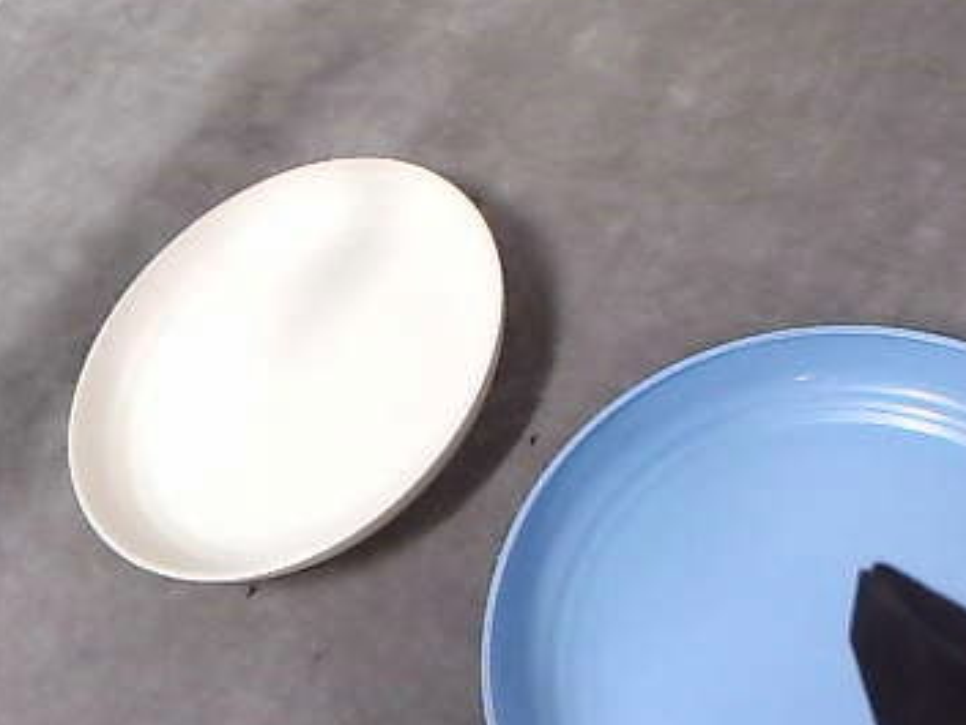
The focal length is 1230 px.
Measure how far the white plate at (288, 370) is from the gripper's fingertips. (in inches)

Around 15.7 inches, I'd say.

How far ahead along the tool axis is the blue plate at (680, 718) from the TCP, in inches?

About 7.6 inches, forward only.

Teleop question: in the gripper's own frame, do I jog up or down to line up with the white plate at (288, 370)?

Move the gripper down.

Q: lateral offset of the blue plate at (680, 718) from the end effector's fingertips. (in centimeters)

Best guess: 8.2 centimeters to the right.

